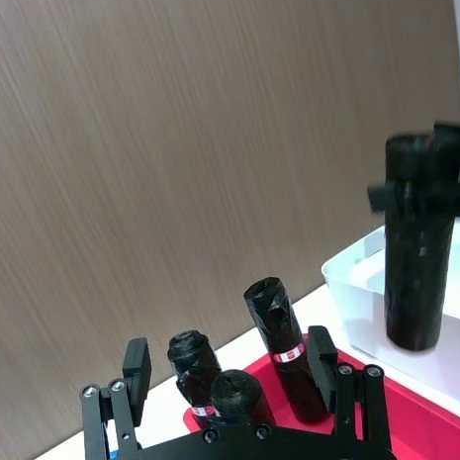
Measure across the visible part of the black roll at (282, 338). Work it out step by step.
True size ≈ 16.3 cm
Edge pixels: (260, 281), (315, 421)
Size in the image = sqrt((315 - 260)^2 + (421 - 281)^2) = 150 px
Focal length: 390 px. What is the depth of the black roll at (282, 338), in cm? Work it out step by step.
Depth = focal length * true size / size in the image = 390 * 16.3 / 150 = 42.4 cm
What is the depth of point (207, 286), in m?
0.593
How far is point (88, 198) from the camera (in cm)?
50.2
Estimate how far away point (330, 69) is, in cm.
63.9
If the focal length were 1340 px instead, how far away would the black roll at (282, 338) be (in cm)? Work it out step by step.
Depth = focal length * true size / size in the image = 1340 * 16.3 / 150 = 145.6 cm
